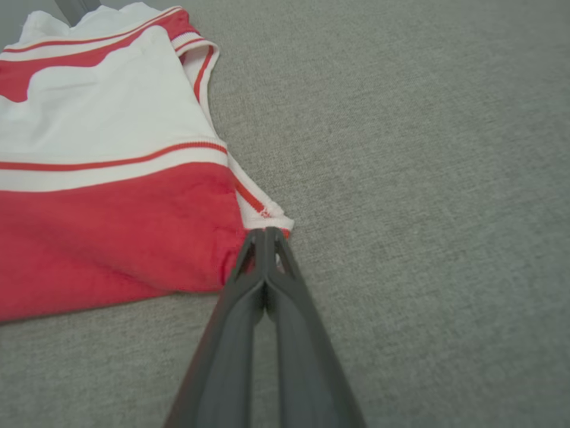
* **jersey visible:** Yes
* **z offset pixel column 384, row 101 from pixel column 119, row 244:** 4.0 cm
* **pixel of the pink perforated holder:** Pink perforated holder not found
